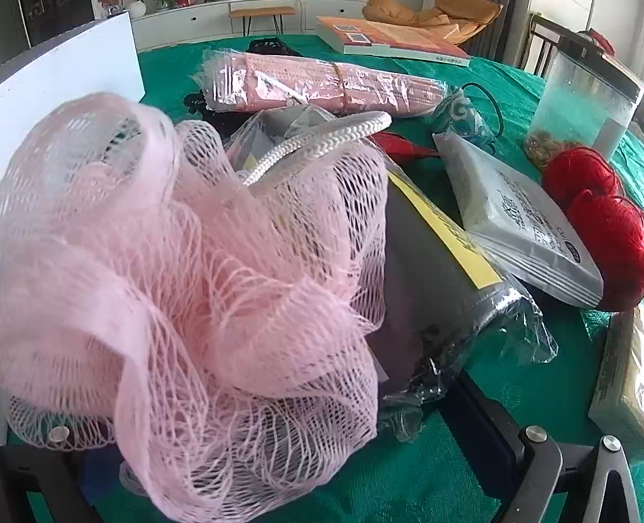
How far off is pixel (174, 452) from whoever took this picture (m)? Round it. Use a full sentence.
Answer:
Pixel (174, 452) has a depth from the camera of 0.05 meters.
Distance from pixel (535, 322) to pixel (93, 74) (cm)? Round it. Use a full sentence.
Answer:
The real-world distance between pixel (93, 74) and pixel (535, 322) is approximately 29 centimeters.
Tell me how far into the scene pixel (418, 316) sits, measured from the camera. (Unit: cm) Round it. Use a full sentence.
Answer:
Seen from the camera, pixel (418, 316) lies at a depth of 7 centimeters.
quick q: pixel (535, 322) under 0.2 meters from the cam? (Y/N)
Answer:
Y
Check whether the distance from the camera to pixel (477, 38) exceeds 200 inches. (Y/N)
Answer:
N
